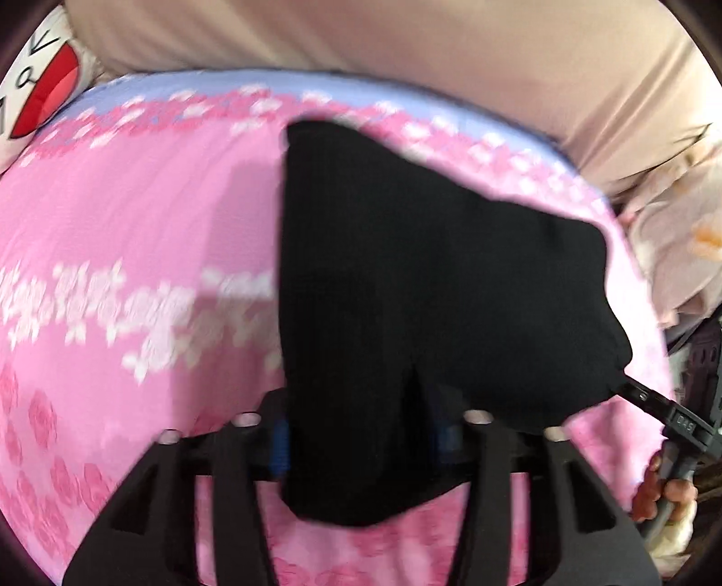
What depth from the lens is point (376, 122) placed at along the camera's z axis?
29.8 centimetres

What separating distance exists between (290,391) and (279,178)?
0.18 metres

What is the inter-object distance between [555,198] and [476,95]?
211 mm

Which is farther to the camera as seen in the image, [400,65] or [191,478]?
[400,65]

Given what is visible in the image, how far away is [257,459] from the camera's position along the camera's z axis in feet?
0.21

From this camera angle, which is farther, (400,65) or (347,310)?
(400,65)

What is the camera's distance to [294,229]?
0.13 meters

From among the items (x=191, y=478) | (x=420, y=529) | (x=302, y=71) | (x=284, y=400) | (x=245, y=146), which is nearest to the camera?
(x=191, y=478)

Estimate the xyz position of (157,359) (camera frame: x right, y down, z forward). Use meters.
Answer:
(-0.111, 0.036, 0.120)

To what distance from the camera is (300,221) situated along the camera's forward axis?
0.13m

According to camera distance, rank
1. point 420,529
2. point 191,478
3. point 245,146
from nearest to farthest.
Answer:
point 191,478, point 420,529, point 245,146

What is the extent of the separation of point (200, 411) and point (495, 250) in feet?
0.67

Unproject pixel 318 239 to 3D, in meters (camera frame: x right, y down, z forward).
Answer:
(-0.019, -0.024, 0.123)

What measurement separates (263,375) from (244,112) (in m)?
0.28

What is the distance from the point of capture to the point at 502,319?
0.15m

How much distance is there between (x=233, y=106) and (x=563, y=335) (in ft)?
1.30

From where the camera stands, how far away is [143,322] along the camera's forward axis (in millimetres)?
125

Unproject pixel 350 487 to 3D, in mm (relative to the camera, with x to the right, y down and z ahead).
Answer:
(-4, 68, 80)

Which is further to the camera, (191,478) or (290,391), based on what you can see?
(290,391)

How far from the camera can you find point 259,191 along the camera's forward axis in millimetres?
194

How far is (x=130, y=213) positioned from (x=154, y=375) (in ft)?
0.43

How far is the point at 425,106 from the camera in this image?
359 millimetres

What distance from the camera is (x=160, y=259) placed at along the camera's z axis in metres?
0.15
